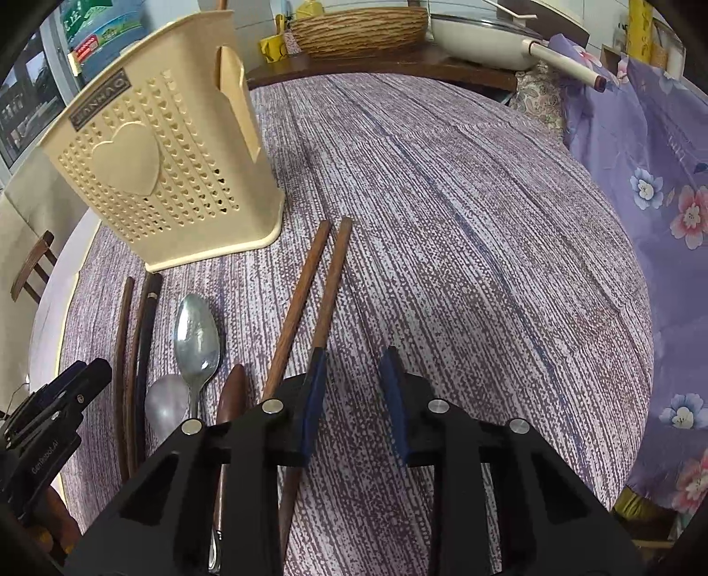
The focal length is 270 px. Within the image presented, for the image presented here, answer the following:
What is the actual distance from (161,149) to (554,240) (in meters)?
0.255

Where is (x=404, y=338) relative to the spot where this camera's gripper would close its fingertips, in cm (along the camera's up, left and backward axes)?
(1.0, -2.4, -0.7)

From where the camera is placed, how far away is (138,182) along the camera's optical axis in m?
0.115

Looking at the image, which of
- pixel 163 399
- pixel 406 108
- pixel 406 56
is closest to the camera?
pixel 163 399

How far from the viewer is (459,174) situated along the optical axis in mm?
200

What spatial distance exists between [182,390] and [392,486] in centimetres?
12.9

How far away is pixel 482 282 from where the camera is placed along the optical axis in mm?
146

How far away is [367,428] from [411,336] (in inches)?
2.03

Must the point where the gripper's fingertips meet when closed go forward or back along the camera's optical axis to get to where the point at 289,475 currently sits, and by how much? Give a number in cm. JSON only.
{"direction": "back", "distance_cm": 2.5}

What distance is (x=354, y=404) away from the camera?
0.121 metres

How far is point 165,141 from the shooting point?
0.332ft

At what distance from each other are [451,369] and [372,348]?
42 millimetres

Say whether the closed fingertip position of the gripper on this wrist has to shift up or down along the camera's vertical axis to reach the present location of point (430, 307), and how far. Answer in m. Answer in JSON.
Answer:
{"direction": "up", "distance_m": 0.025}

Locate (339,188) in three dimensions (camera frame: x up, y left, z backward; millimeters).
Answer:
(76, 12, -205)

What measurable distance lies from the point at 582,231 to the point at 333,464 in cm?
23.4

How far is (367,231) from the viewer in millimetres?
178

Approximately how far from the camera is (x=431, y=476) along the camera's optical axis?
9.8 centimetres

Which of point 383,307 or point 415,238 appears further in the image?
point 415,238

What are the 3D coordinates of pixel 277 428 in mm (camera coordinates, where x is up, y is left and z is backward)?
(-40, 21, -66)

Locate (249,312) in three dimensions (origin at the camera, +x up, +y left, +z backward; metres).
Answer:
(-0.016, 0.064, -0.155)

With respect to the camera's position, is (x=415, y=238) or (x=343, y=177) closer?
(x=415, y=238)

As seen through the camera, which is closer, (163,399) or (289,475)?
(289,475)

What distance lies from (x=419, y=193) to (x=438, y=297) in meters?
0.088

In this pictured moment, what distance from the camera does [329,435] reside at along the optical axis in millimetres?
114

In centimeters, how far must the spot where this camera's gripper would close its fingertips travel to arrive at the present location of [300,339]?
3.4

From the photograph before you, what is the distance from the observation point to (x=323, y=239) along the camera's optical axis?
174mm

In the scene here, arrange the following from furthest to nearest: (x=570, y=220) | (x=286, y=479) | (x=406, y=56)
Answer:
(x=406, y=56)
(x=570, y=220)
(x=286, y=479)
